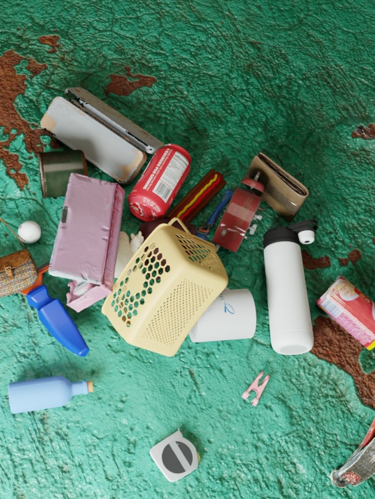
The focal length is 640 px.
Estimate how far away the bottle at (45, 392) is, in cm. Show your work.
Edges: (8, 399), (92, 385)
True span ≈ 13.4 cm
Span in the image = sqrt((92 - 8)^2 + (399 - 385)^2) = 85 px
Distance from the camera = focal length * true span / span in the image = 640 * 13.4 / 85 = 100.9 cm
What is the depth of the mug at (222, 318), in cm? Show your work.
Edges: (190, 331), (255, 331)
True span ≈ 11.0 cm
Span in the image = 255 - 190 = 65 px
Distance from the camera = focal length * true span / span in the image = 640 * 11.0 / 65 = 108.3 cm
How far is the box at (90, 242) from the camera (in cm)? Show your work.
Edges: (101, 180), (76, 312)
True span ≈ 22.3 cm
Span in the image = sqrt((101 - 76)^2 + (312 - 180)^2) = 134 px
Distance from the camera = focal length * true span / span in the image = 640 * 22.3 / 134 = 106.5 cm
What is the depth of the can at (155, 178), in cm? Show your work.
Edges: (182, 147), (138, 219)
True span ≈ 15.5 cm
Span in the image = sqrt((182 - 138)^2 + (219 - 147)^2) = 84 px
Distance from the camera = focal length * true span / span in the image = 640 * 15.5 / 84 = 118.1 cm
